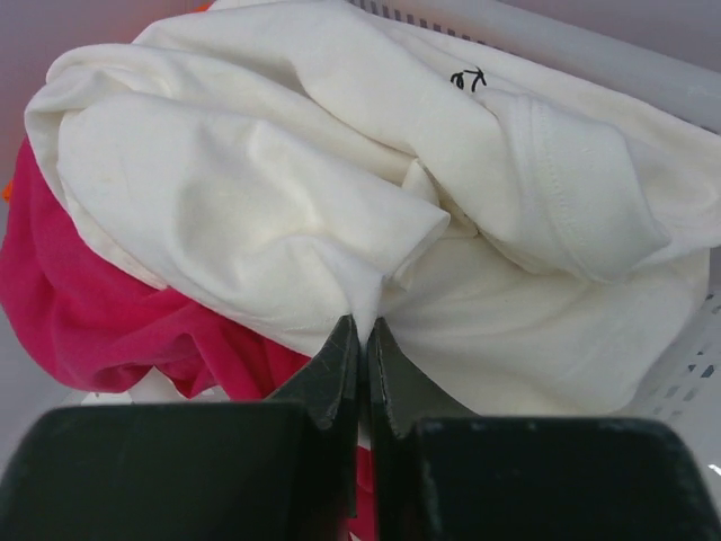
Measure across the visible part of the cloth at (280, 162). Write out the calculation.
Real size ≈ 29.1 cm
Edge pixels: (47, 85), (700, 301)
Size in pixels = sqrt((700 - 47)^2 + (301 - 85)^2) = 688 px
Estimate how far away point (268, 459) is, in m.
0.03
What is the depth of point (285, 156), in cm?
15.0
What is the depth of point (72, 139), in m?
0.17
